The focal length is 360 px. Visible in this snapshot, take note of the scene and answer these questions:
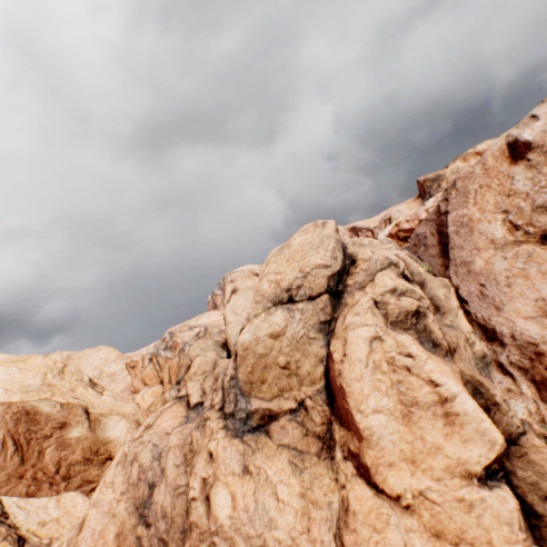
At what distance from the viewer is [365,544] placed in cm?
478

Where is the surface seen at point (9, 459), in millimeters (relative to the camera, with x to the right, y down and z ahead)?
(-18982, 13558, 27272)

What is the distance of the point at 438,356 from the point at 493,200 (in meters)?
4.15

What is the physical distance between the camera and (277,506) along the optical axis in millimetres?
5867

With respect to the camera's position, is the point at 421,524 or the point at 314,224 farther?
the point at 314,224

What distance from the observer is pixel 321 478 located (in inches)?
233

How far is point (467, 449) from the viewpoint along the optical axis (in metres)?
4.34

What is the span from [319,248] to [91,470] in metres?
33.0

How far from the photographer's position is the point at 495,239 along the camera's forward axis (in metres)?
7.38

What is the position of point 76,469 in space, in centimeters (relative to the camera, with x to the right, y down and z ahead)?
(-1583, 1597, 3006)

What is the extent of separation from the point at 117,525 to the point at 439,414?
6596mm

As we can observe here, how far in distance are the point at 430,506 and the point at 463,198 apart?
6.54 meters

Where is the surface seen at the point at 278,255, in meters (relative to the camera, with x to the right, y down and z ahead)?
(0.16, -0.43, 8.68)

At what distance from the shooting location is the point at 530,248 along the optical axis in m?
6.62

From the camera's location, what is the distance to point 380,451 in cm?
511

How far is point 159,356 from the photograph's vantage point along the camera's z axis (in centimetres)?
6978

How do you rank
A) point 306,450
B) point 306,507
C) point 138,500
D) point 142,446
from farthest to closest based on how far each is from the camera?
point 142,446
point 138,500
point 306,450
point 306,507

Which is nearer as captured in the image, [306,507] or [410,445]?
[410,445]

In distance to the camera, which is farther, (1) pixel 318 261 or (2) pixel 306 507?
(1) pixel 318 261

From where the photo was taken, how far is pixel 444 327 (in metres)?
6.84

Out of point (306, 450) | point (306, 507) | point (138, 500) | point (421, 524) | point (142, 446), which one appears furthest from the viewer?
point (142, 446)

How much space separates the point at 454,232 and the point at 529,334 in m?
2.83

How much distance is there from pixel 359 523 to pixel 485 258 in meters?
5.67
